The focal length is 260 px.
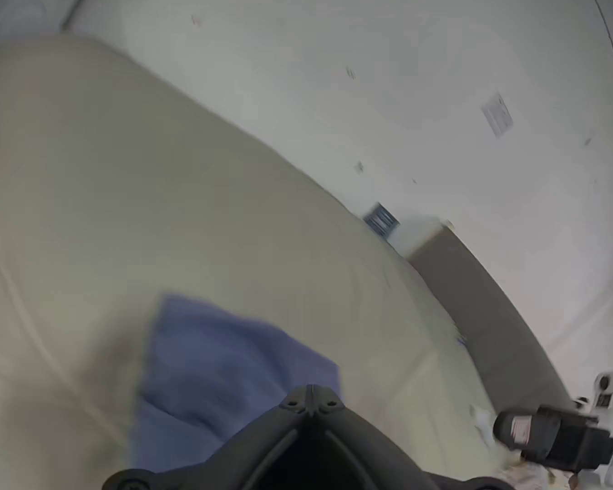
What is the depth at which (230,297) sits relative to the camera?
0.995 feet

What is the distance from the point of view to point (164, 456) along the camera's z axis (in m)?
0.12

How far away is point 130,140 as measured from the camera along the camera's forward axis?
1.218ft

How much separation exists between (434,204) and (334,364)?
1.28 m

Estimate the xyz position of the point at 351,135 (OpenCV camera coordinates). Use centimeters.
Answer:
(19.6, -50.2, 110.5)

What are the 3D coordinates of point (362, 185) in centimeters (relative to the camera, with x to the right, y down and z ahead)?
(27.2, -29.9, 124.9)

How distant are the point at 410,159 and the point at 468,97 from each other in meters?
0.47

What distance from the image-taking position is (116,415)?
12.6cm

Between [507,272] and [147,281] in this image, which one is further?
[507,272]

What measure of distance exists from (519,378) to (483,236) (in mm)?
1124

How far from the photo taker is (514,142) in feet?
3.69

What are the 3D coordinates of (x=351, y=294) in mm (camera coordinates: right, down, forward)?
(97, 108, 547)

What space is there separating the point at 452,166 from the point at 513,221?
0.74m

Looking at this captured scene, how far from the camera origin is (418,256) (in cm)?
136.2

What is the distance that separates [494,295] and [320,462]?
1.16 metres

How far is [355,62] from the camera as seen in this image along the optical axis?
0.92 metres

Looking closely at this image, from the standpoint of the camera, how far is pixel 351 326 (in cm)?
45.2

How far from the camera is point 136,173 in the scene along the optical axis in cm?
32.9

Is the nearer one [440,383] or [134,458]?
[134,458]

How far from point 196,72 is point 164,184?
0.83 m

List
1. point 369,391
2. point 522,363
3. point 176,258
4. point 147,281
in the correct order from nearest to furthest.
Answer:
point 147,281
point 176,258
point 369,391
point 522,363

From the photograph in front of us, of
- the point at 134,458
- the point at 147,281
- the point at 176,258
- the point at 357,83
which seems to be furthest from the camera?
the point at 357,83

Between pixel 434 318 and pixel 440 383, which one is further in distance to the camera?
pixel 434 318
